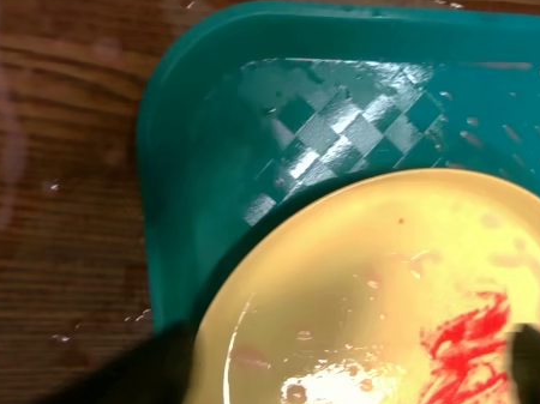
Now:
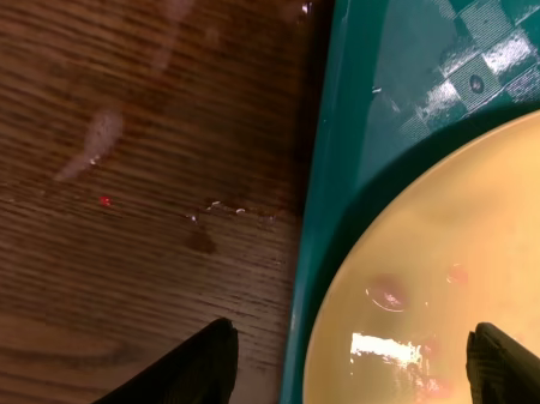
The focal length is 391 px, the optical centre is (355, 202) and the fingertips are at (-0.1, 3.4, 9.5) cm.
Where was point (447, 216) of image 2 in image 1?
[280, 288]
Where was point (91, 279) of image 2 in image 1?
out of view
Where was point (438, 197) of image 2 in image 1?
[267, 276]
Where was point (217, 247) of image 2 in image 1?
[91, 359]
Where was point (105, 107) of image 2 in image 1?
out of view
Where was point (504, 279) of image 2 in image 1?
[343, 325]
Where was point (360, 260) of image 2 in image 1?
[216, 340]
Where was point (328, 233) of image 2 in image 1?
[179, 320]
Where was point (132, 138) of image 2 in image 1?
out of view
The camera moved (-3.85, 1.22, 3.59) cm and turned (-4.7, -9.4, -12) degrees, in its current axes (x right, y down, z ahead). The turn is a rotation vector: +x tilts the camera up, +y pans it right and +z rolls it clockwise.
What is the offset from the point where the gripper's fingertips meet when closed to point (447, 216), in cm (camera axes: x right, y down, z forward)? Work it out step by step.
In image 1: (280, 288)
Lens distortion: small
Corrected for the turn = (280, 288) rotated by (4.7, 9.4, 12) degrees = (333, 243)
Disparity in x = 333 - 447 = -114 px
Pixels from centre = 333 - 355 = -22 px
Depth = (focal length * move right - pixels from centre * move ahead) / disparity = (391 * (-3.85) - (-22) * 3.59) / (-114) = (-1505.35 - (-78.98)) / (-114) = -1426.37 / (-114) = 12.5 cm
Right of the camera = (x - centre x) * depth / focal length = (447 - 355) * 12.5 / 391 = 2.9 cm
Down from the camera = (y - centre y) * depth / focal length = (216 - 202) * 12.5 / 391 = 0.4 cm
From the fingertips = (right, down, depth) - fingertips = (2.9, 0.4, 12.5) - (-0.1, 3.4, 9.5) = (3.0, -3.0, 3.0) cm
Between the fingers? no
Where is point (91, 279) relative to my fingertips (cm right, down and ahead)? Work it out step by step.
In image 1: out of view, so can't triangulate
Estimated depth ≈ 13.2 cm
Right of the camera = (x - centre x) * depth / focal length = (91 - 355) * 13.2 / 391 = -8.9 cm
Down from the camera = (y - centre y) * depth / focal length = (279 - 202) * 13.2 / 391 = 2.6 cm
From the fingertips = (right, down, depth) - fingertips = (-8.9, 2.6, 13.2) - (-0.1, 3.4, 9.5) = (-8.8, -0.8, 3.7) cm
Between the fingers? no
